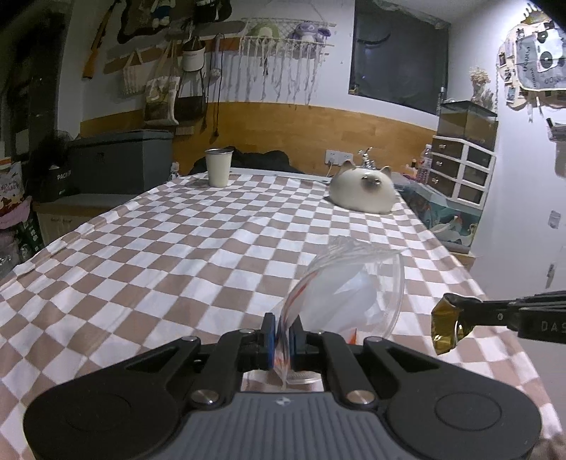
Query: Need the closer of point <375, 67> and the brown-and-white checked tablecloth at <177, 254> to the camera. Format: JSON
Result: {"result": "brown-and-white checked tablecloth at <177, 254>"}
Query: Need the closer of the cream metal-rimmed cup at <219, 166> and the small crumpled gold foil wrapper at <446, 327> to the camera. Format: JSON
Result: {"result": "small crumpled gold foil wrapper"}
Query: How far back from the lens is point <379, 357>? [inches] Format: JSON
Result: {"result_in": 3.1}
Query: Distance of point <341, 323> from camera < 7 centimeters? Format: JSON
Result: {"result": false}
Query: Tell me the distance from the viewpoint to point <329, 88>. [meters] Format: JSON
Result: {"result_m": 1.360}
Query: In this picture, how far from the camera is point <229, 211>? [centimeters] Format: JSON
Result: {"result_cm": 55.4}
